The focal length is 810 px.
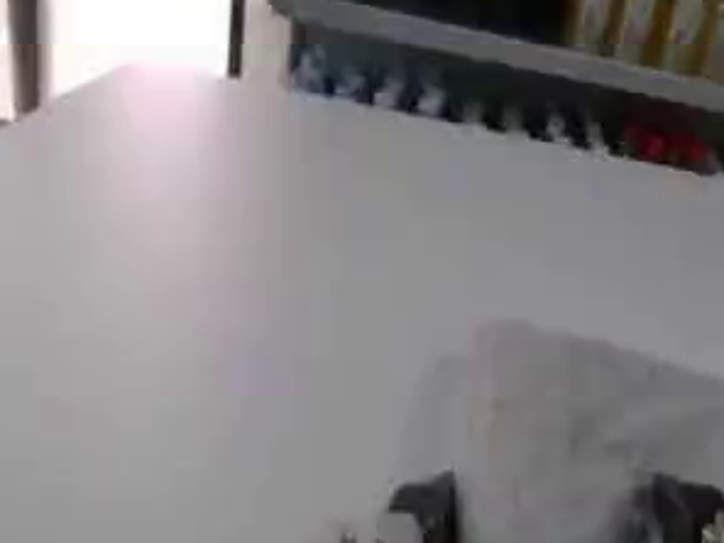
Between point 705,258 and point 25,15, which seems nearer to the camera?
point 705,258

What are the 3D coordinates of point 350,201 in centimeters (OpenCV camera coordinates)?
(-0.4, -3.5, 41.8)

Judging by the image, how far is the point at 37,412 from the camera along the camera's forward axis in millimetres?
247

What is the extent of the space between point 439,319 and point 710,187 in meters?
0.302

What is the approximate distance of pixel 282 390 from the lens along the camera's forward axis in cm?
27.0

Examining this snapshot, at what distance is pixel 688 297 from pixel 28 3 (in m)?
1.940

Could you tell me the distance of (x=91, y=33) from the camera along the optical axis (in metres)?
2.033

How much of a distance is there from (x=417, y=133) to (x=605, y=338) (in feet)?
0.801

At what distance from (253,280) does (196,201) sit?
7.5cm

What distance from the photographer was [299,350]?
0.292m

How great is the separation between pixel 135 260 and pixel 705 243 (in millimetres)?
300

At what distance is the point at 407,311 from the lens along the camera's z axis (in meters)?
0.324

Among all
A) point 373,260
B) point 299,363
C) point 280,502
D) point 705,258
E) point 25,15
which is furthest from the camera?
point 25,15

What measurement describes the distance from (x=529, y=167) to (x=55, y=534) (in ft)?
1.222

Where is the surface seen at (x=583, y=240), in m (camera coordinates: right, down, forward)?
(0.117, -0.016, 0.416)

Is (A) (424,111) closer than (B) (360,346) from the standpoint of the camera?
No

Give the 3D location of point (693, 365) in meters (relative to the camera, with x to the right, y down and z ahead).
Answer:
(0.137, 0.039, 0.315)

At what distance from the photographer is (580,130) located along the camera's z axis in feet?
4.590

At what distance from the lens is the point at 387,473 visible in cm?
23.8

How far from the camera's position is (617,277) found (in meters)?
0.382

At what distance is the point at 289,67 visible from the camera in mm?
1602

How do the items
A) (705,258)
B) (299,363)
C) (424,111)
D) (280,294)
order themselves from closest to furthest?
(299,363)
(280,294)
(705,258)
(424,111)
